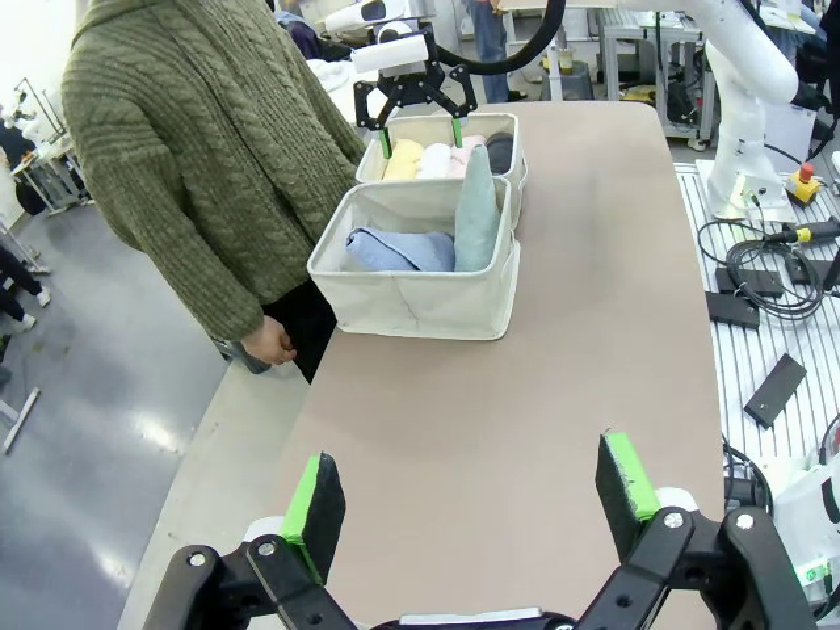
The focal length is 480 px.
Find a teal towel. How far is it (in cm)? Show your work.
Location: (477, 215)
Opposite edges: (457, 208), (497, 210)
Size in the image = √((497 - 457)² + (210 - 208)²) = 40 px
Real size ≈ 5.8 cm
Distance from the camera = focal length · real size / size in the image = 480 · 5.8 / 40 = 69.6 cm
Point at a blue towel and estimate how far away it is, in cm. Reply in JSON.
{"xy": [381, 250], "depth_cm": 64.3}
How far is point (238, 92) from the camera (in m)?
0.65
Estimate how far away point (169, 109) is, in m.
0.57
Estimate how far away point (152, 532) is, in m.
1.57
